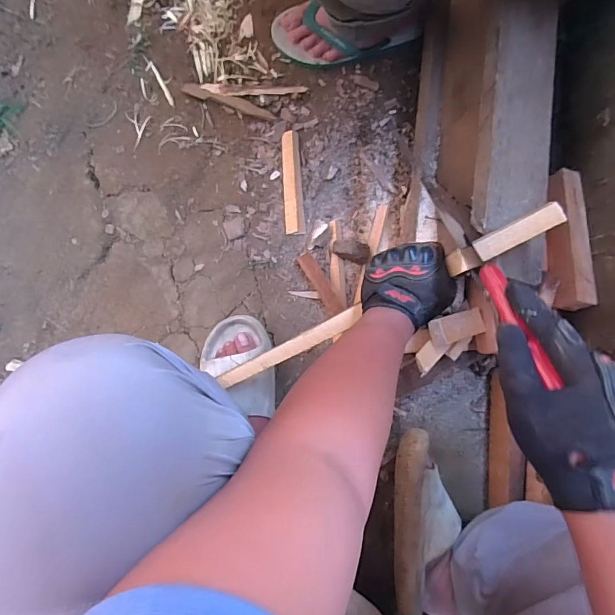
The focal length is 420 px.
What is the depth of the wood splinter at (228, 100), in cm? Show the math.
Endpoints: (182, 86), (274, 116)
Actual size ≈ 16.8 cm
Apparent size = √((274 - 182)² + (116 - 86)²) = 97 px
Distance from the camera = focal length × actual size / apparent size = 420 × 16.8 / 97 = 72.7 cm
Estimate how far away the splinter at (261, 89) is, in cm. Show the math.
Endpoints: (202, 89), (307, 91)
Actual size ≈ 18.5 cm
Apparent size = √((307 - 202)² + (91 - 89)²) = 105 px
Distance from the camera = focal length × actual size / apparent size = 420 × 18.5 / 105 = 74.0 cm
